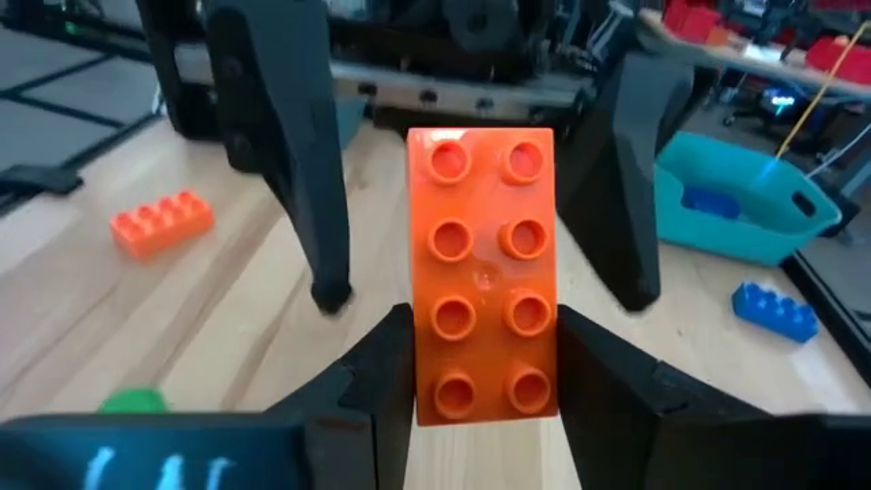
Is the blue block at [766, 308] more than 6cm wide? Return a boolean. False
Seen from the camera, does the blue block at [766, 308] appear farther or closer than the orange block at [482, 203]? Farther
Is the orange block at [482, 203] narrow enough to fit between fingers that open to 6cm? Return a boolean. True
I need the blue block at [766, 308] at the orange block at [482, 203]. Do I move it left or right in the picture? Left
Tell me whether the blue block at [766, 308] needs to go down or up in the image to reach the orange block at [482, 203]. Up
